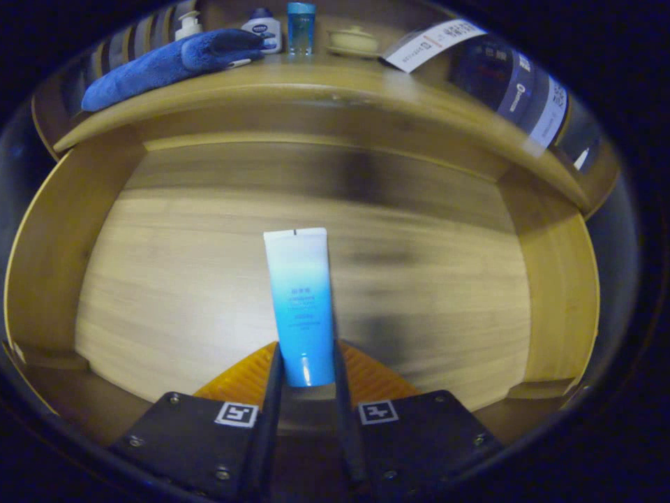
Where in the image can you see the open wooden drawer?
(31,279)

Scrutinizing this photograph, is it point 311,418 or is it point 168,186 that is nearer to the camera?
point 311,418

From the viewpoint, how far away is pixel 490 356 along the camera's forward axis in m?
0.169

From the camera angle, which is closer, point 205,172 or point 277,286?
point 277,286

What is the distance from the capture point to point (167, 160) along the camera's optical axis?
20.5 centimetres

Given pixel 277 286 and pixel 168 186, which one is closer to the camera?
pixel 277 286

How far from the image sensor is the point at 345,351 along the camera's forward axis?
0.131 meters

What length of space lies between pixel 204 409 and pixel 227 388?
2.5cm

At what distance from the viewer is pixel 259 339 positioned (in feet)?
0.488

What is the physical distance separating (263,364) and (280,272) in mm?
72

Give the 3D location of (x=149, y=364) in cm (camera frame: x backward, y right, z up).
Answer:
(-11.7, -15.0, -10.6)

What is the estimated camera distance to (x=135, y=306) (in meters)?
0.135

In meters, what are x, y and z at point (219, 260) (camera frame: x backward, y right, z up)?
(-0.168, -0.093, -0.008)

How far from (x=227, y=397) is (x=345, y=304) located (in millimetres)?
114

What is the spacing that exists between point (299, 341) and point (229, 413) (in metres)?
0.081

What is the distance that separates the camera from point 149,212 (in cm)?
17.4

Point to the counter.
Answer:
[345,87]

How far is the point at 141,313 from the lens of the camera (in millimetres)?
134

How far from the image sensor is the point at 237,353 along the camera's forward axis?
0.462 ft
